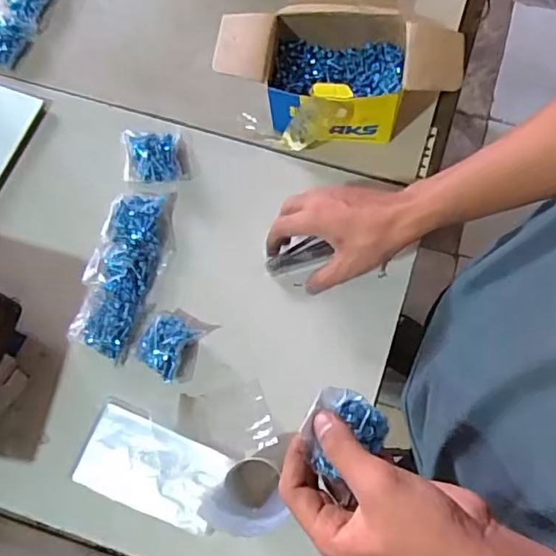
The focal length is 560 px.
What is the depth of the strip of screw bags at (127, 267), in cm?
63.4
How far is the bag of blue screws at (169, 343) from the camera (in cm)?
60.5
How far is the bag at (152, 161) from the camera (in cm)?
67.2
